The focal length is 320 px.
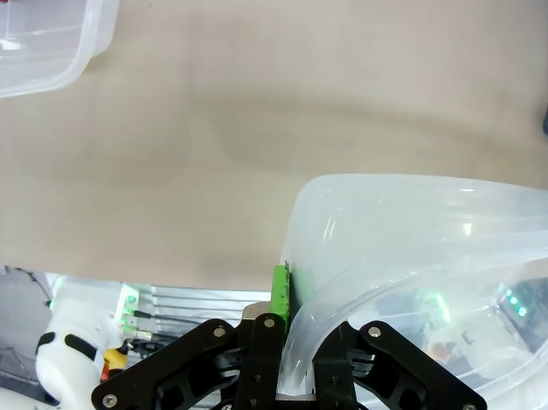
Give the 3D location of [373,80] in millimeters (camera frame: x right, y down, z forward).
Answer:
(102, -128, 298)

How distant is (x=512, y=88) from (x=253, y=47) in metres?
0.334

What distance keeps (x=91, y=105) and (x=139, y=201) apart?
0.120 meters

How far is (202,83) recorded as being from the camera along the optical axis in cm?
28.2

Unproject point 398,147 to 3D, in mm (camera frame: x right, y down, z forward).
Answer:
(141, -66, 339)

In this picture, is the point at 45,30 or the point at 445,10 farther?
the point at 445,10

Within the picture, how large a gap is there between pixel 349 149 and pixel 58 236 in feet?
1.228

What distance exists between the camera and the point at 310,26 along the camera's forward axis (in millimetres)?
265

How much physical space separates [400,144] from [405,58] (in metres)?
0.098

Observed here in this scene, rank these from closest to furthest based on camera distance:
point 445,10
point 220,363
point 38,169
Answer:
1. point 220,363
2. point 445,10
3. point 38,169

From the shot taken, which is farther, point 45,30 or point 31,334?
point 31,334

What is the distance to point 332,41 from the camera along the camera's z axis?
0.274m

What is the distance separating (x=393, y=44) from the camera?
0.279 meters

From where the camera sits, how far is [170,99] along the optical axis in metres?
0.285

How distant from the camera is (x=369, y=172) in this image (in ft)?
1.147

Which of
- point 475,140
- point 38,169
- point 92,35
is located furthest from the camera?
point 475,140

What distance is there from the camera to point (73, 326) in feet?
1.343

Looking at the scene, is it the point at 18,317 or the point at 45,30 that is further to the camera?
the point at 18,317

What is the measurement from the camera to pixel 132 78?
0.268 metres

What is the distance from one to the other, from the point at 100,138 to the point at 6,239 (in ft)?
0.767

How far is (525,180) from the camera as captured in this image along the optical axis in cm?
38.8

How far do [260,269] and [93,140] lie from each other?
0.839 ft

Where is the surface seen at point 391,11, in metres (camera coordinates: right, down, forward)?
(0.118, -0.195, 0.261)
